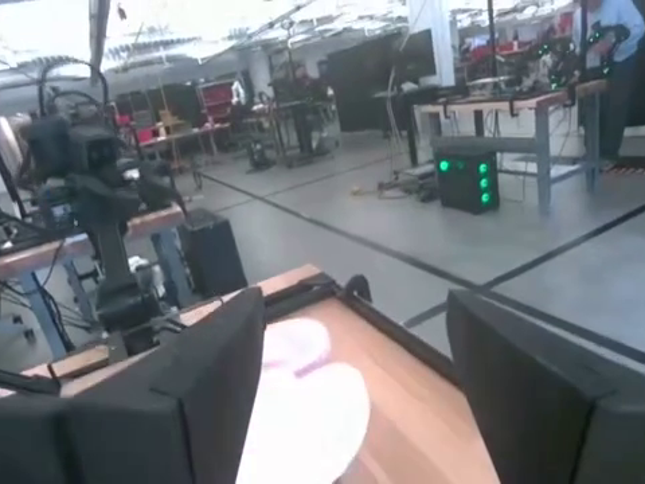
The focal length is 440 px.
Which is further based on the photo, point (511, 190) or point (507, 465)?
point (511, 190)

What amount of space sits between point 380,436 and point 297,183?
490.8 centimetres

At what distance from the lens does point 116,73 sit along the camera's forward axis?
187.73 inches

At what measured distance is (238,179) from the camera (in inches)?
219.11

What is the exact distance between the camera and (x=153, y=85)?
193.70 inches

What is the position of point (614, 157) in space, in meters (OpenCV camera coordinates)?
(2.593, -0.745, 3.851)

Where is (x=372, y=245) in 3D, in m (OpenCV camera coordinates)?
(0.395, 0.025, 3.446)

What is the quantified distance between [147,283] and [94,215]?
24.5 centimetres

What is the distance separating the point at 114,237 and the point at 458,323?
68.4cm

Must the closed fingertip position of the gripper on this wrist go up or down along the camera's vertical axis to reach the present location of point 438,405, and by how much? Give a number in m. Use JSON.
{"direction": "down", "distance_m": 0.187}

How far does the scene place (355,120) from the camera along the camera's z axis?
5272 millimetres

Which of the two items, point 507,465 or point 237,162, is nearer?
point 507,465

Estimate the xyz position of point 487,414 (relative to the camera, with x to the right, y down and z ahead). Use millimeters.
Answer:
(33, 34, 87)

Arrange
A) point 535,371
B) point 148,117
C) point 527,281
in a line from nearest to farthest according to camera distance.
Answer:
1. point 535,371
2. point 527,281
3. point 148,117

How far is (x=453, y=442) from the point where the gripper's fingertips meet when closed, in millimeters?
453

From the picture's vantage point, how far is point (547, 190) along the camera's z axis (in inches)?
130.98

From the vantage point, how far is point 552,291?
2335 mm

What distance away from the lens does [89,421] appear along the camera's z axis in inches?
1.48

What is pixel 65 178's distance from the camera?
58.3cm

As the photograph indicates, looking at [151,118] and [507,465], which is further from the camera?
[151,118]

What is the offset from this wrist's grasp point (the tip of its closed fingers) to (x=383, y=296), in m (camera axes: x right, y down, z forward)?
(0.356, 0.308, 2.523)

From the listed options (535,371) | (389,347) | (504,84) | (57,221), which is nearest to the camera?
(535,371)

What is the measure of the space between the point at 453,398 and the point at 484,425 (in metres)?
0.509

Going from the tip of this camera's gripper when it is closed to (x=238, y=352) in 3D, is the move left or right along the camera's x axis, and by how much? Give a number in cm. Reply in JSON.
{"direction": "left", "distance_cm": 2.6}

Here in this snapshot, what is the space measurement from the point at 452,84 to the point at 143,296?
3975 millimetres

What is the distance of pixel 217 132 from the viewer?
525.3cm

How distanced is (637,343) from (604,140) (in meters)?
2.518
